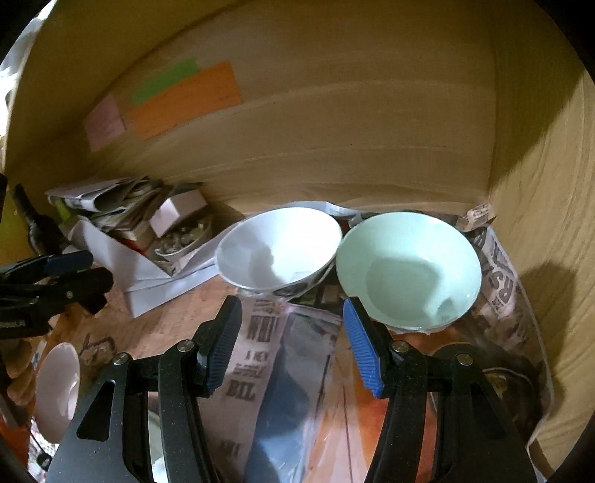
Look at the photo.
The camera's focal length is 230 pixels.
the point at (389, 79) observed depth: 7.2 in.
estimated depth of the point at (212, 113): 10.2 in.
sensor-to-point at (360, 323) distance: 3.5 in.
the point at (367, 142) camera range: 9.6 in.
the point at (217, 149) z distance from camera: 11.7 in.
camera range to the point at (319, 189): 12.0 in.
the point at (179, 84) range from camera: 9.1 in.
